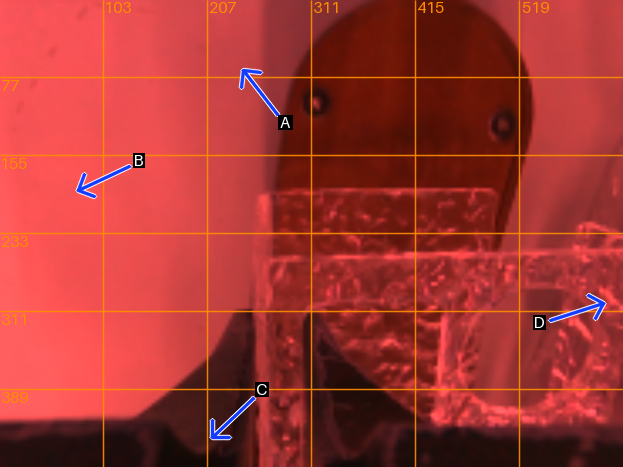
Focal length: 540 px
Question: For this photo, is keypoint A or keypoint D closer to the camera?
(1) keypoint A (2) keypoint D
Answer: (2) keypoint D

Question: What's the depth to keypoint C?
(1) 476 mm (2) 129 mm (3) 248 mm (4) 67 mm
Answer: (4) 67 mm

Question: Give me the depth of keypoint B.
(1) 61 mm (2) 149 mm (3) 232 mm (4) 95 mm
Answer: (3) 232 mm

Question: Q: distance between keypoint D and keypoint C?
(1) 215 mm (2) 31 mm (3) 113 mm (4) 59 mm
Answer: (3) 113 mm

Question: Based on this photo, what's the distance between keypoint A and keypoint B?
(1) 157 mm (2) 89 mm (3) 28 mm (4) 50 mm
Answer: (2) 89 mm

